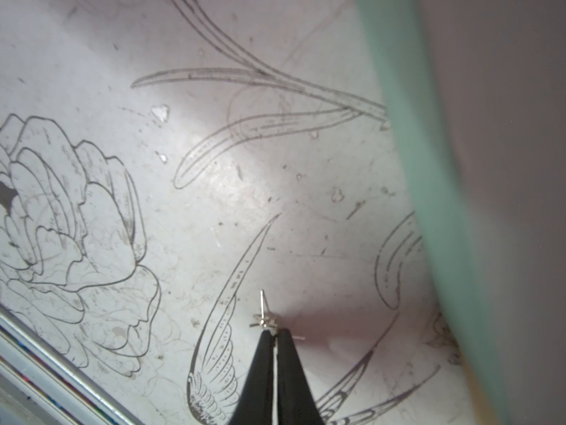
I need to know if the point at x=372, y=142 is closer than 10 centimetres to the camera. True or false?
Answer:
True
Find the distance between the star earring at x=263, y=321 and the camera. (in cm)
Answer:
I'd estimate 10.0 centimetres.
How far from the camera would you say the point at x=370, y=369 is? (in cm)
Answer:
9.7 centimetres from the camera.
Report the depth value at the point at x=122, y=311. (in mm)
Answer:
Approximately 116 millimetres.
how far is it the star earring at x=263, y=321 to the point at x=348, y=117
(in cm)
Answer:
I'd say 7.9 centimetres.
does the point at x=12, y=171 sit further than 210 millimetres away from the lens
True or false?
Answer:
False
